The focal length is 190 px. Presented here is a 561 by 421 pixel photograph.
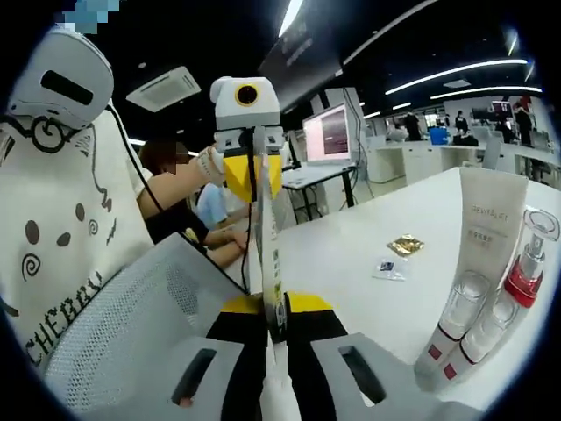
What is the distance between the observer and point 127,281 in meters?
0.146

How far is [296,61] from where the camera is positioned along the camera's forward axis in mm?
561

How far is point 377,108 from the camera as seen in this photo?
4.160 m

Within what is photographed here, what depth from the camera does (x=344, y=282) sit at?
0.280 meters

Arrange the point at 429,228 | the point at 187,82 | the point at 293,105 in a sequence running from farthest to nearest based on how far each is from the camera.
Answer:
1. the point at 187,82
2. the point at 293,105
3. the point at 429,228

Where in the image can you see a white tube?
(486, 228)

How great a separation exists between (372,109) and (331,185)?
3964mm

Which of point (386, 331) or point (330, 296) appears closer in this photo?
point (386, 331)

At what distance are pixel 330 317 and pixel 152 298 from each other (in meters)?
0.198

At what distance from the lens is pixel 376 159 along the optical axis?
3108 millimetres

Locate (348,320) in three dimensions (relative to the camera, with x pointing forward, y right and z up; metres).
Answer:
(0.204, 0.094, -0.146)

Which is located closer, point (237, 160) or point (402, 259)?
point (237, 160)

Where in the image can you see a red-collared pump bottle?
[524,272]

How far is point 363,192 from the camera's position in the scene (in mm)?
2993

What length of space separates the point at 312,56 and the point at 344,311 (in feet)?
2.391

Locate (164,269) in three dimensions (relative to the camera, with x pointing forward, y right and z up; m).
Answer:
(0.202, -0.148, -0.076)

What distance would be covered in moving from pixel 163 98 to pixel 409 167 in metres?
4.007

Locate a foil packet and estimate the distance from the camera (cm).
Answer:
(404,245), 30.9 cm

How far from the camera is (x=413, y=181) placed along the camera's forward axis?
2314mm

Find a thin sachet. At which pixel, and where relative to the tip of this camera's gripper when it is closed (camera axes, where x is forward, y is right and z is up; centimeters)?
(267, 263), offset (-4.4, -1.6, 3.1)

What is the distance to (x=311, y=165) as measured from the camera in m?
0.888
